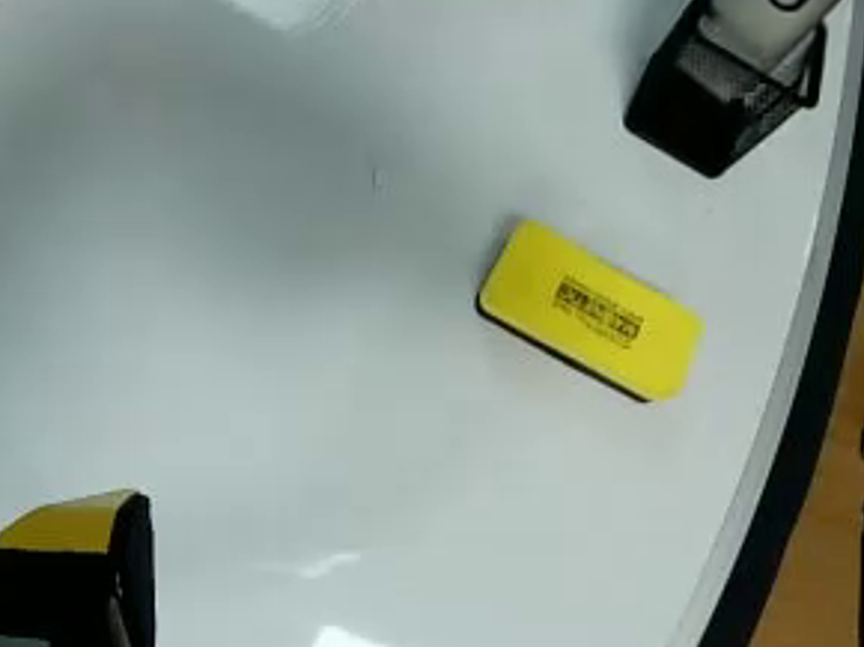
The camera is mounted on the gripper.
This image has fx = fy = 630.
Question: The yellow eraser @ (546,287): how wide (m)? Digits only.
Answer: 0.051

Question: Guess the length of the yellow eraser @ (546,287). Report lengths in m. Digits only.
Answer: 0.108

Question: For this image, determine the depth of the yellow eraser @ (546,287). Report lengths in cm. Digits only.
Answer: 30.1

